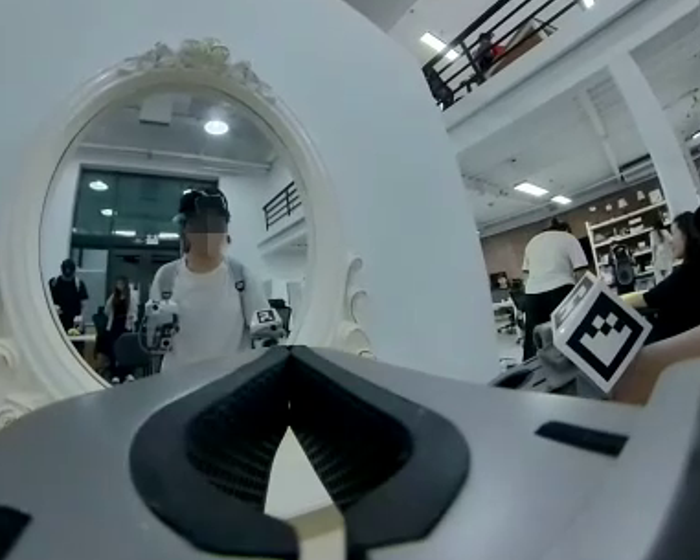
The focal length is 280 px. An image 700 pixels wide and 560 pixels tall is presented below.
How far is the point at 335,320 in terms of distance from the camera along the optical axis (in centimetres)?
49.3

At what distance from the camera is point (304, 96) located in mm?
526

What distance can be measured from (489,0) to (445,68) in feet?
6.03

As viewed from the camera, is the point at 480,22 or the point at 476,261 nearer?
the point at 476,261

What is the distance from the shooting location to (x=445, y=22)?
3.33 metres

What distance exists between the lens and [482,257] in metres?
0.97

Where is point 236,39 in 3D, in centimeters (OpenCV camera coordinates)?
(-23.0, -52.5, 42.5)

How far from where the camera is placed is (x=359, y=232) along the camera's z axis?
0.57 meters

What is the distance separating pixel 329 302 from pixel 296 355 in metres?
0.38

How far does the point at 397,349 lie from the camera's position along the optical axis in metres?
0.61

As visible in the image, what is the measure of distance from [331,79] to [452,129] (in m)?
2.78

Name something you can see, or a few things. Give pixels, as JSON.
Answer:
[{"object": "mirror", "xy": [184, 230]}]

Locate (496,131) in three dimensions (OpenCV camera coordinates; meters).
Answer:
(1.607, -1.439, 2.569)

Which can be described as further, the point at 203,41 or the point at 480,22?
the point at 480,22

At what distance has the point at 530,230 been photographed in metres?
6.28

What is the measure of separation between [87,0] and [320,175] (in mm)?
650

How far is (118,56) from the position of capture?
26.7 cm

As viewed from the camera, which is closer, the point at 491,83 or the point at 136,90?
the point at 136,90
